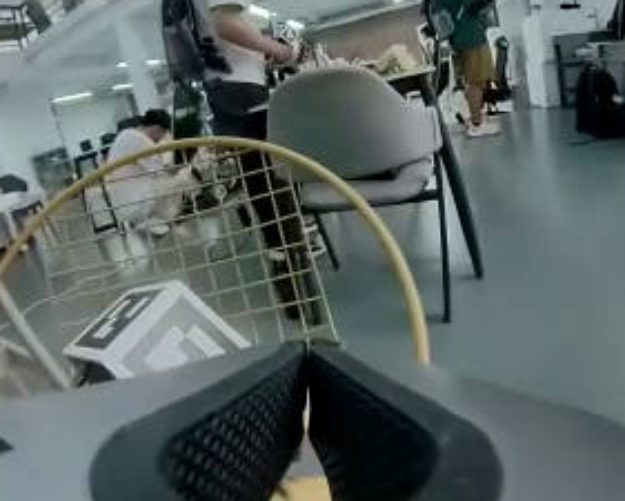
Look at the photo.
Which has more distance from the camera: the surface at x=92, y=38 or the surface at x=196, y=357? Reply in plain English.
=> The surface at x=92, y=38 is deeper.
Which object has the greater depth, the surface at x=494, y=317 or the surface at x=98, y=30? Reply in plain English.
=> The surface at x=98, y=30, I'd say.
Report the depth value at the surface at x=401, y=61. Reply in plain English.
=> Around 101.5 centimetres.
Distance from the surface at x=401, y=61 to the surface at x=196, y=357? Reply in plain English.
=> Close to 115.9 centimetres.
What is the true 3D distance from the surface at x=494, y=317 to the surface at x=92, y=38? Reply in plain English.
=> About 560.7 centimetres.
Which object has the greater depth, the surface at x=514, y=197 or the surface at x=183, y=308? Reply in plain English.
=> The farther one is the surface at x=514, y=197.
